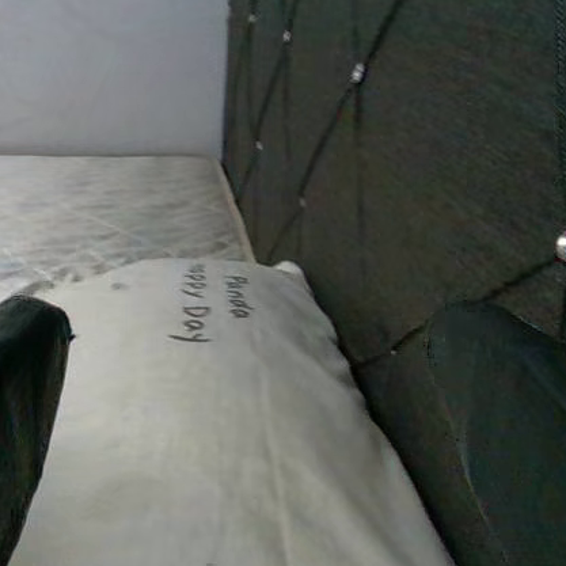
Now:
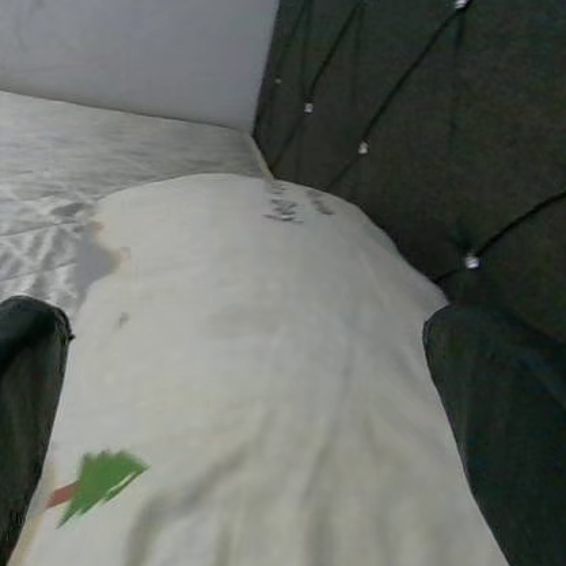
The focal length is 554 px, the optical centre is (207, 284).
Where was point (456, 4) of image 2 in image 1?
[353, 77]
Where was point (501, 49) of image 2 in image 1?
[390, 137]
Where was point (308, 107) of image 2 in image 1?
[259, 145]
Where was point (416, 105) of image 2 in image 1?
[333, 174]
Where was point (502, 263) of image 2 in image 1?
[412, 368]
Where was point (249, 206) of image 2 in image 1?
[159, 323]
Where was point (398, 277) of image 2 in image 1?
[300, 399]
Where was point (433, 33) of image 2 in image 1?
[339, 101]
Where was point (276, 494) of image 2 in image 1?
out of view
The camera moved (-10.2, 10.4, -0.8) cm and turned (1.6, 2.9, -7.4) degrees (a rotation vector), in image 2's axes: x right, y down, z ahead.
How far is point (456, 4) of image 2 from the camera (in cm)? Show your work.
Same point in image 1: (353, 77)
Lens distortion: small
Without the rotation = (353, 77) rotated by (-1.6, -2.9, 7.4) degrees = (346, 115)
Shift in y = 115 - 4 = 111 px
Pixels from centre = 115 - 284 = -169 px
Depth = (focal length * move down - pixels from centre * move ahead) / shift = (554 * 10.4 - (-169) * (-0.8)) / 111 = (5761.6 - 135.2) / 111 = 5626.4 / 111 = 50.7 cm
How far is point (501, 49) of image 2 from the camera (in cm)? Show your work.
Same point in image 1: (390, 137)
Lens distortion: small
Without the rotation = (390, 137) rotated by (-1.6, -2.9, 7.4) degrees = (374, 178)
Shift in y = 178 - 49 = 129 px
Pixels from centre = 178 - 284 = -106 px
Depth = (focal length * move down - pixels from centre * move ahead) / shift = (554 * 10.4 - (-106) * (-0.8)) / 129 = (5761.6 - 84.8) / 129 = 5676.8 / 129 = 44.0 cm
